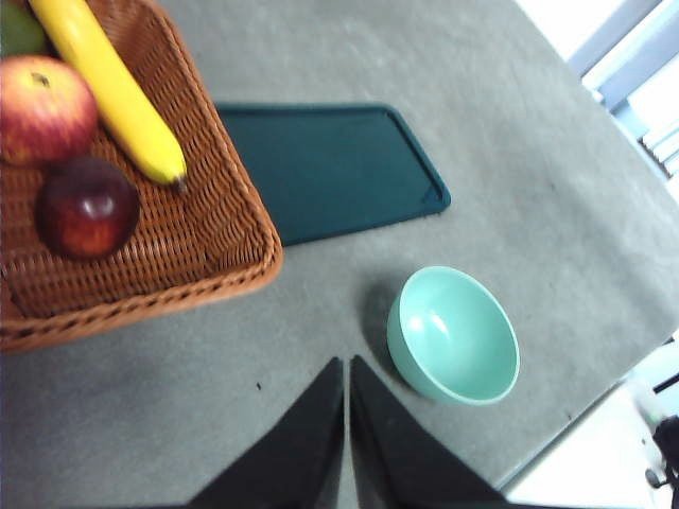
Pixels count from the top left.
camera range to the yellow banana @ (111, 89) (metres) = 0.361
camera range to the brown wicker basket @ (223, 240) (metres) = 0.366
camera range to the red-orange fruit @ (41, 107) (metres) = 0.301
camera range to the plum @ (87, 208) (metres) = 0.289
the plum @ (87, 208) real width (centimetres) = 6.3
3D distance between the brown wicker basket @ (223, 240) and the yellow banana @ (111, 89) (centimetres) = 13.8
